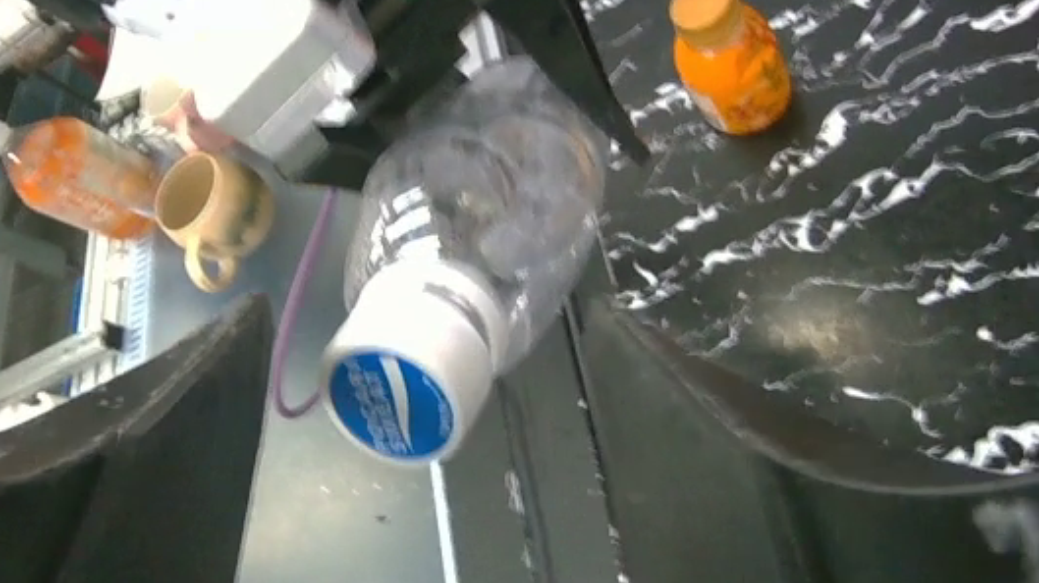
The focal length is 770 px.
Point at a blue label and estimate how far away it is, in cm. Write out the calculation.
Location: (387, 403)
Edges: (336, 369), (446, 442)
Size in pixels = sqrt((446 - 336)^2 + (442 - 369)^2) = 132 px
True size: about 2.3 cm
Depth = focal length * true size / size in pixels = 770 * 2.3 / 132 = 13.4 cm
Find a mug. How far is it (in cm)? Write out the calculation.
Location: (215, 203)
Edges: (161, 180), (252, 249)
Size in pixels = sqrt((252 - 161)^2 + (249 - 180)^2) = 114 px
True size: about 11.4 cm
Depth = focal length * true size / size in pixels = 770 * 11.4 / 114 = 77.0 cm
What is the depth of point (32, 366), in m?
0.884
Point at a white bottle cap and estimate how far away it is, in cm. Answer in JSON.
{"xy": [415, 356], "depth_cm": 13.1}
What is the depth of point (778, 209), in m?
0.517
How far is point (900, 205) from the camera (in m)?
0.476
